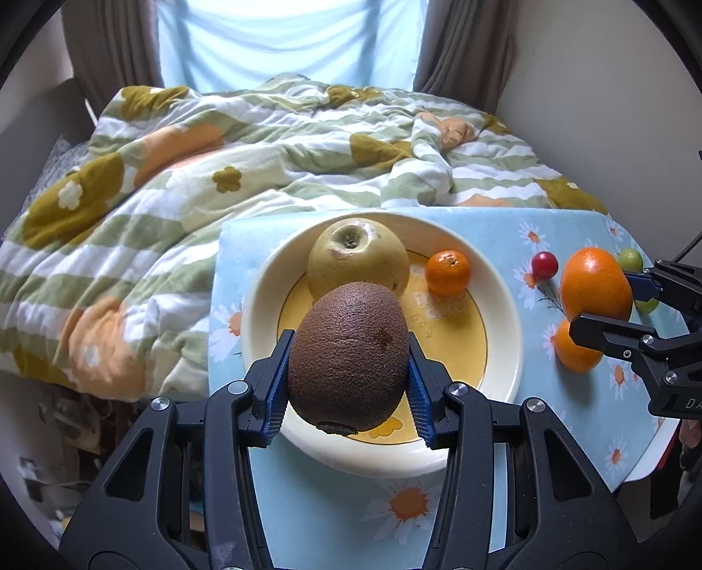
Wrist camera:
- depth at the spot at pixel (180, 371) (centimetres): 32
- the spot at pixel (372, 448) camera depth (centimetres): 14
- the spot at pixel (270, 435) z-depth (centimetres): 7
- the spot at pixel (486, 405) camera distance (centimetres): 7
